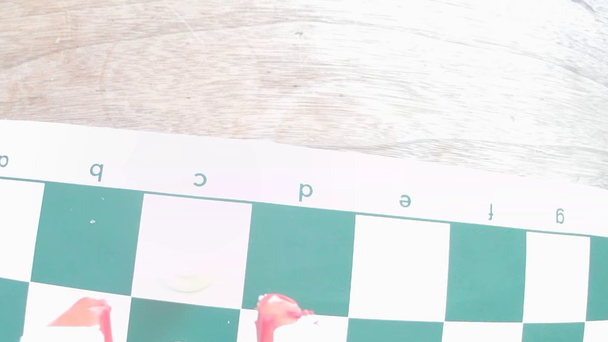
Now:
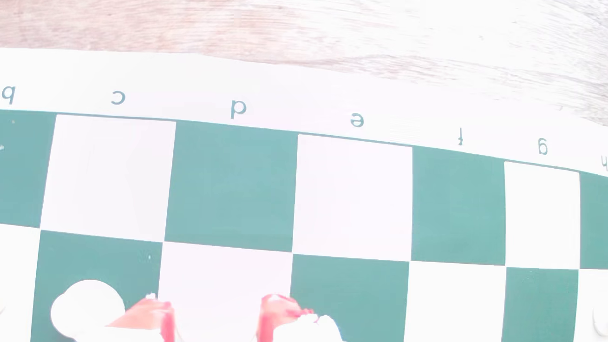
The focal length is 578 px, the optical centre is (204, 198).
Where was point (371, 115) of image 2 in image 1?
[417, 196]
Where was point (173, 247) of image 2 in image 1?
[248, 313]
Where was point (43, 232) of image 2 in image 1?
[133, 299]
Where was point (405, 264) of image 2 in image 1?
[440, 324]
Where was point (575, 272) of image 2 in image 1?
[582, 325]
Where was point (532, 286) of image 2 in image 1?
[544, 338]
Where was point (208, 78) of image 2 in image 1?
[278, 163]
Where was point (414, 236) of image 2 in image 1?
[447, 300]
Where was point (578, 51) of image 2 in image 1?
[596, 123]
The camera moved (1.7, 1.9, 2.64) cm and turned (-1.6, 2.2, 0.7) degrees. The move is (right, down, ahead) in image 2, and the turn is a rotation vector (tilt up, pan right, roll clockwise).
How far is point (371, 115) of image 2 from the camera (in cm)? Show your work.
Same point in image 1: (417, 196)
Lens distortion: too large to triangulate
Depth by eye ≈ 17.5 cm
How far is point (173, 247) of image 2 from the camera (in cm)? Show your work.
Same point in image 1: (248, 313)
Lens distortion: small
Without the rotation = (248, 313) rotated by (1.6, -2.2, -0.7) degrees = (227, 296)
Shift in x = 227 - 173 = 54 px
Pixels from centre = 227 - 204 = 23 px
Depth = (focal length · move right - pixels from centre · move ahead) / shift = (578 · 1.7 - 23 · 2.64) / 54 = (982.6 - 60.72) / 54 = 921.88 / 54 = 17.1 cm
